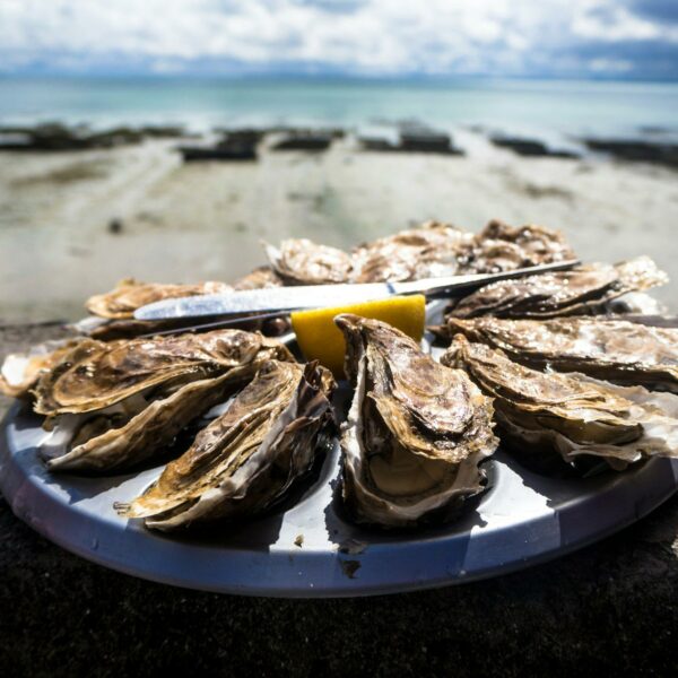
[request] The knife at 328,293 — depth? Use millimeters.
[reply] 423 millimeters
[request] The oyster shell at 146,366 — depth? Use millimeters.
[reply] 380 millimeters
[request] The yellow lemon wedge at 332,337 — depth? Use millimeters.
[reply] 395 millimeters
[request] Measure the oyster shell at 146,366 for me, longest side. Use millimeters.
[reply] 103 millimeters
[request] Need to know how long the yellow lemon wedge at 332,337 is before moving on. Use millimeters.
[reply] 57 millimeters
[request] How much length does the knife at 328,293 have? Use millimeters.
[reply] 204 millimeters
